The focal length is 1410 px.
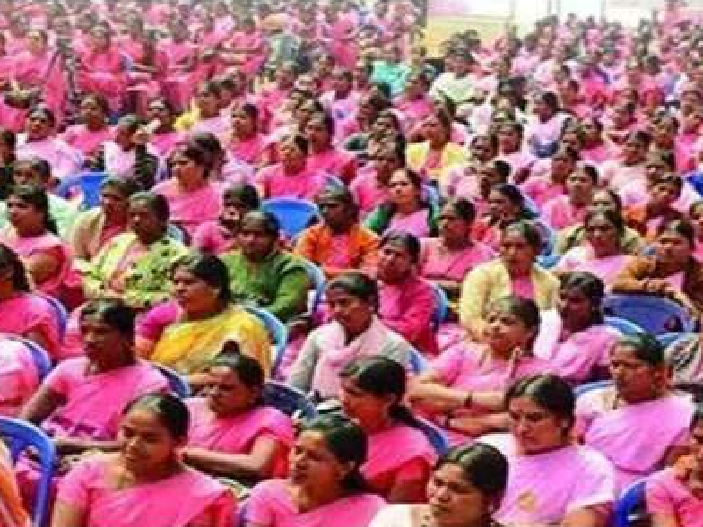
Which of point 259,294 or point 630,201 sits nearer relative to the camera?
point 259,294

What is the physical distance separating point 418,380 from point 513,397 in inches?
23.3

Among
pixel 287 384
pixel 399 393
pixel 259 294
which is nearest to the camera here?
pixel 399 393

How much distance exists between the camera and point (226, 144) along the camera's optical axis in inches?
258

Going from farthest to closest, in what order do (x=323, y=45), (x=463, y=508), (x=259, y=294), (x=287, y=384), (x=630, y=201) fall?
(x=323, y=45) → (x=630, y=201) → (x=259, y=294) → (x=287, y=384) → (x=463, y=508)

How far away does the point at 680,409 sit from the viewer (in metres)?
2.96

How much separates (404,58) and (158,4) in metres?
1.86

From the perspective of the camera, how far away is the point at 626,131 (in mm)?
6983

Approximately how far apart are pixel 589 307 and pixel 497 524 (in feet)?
3.83

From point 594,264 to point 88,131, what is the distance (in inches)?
115

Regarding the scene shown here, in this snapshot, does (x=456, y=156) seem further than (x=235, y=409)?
Yes

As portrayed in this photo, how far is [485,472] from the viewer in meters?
2.32

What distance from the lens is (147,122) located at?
6.56m

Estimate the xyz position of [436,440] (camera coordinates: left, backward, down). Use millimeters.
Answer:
(-170, -2830, 353)

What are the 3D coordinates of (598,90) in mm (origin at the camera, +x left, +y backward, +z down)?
(-1595, -9198, -1120)

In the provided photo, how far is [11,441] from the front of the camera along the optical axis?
2.71 metres

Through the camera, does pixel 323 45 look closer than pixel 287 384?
No

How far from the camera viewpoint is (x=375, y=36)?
10370mm

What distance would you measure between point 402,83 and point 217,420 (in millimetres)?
6000

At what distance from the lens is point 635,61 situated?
965 cm

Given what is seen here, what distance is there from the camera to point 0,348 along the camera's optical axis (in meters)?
3.09

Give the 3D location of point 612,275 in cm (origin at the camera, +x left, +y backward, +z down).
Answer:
(-78, -423, 3)

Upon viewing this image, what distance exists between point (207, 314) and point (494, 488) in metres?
1.28
